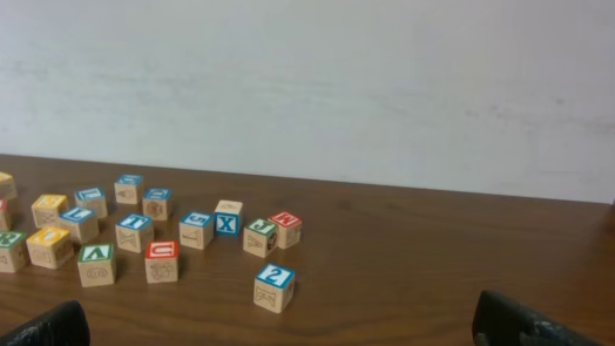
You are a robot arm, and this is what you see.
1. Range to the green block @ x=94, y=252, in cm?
Roughly 36.9 cm from the viewpoint.
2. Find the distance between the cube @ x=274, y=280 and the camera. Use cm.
Looks like 35.2 cm.
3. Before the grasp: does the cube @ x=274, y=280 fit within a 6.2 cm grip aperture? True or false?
true
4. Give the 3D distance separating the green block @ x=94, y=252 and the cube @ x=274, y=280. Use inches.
About 7.0 in.
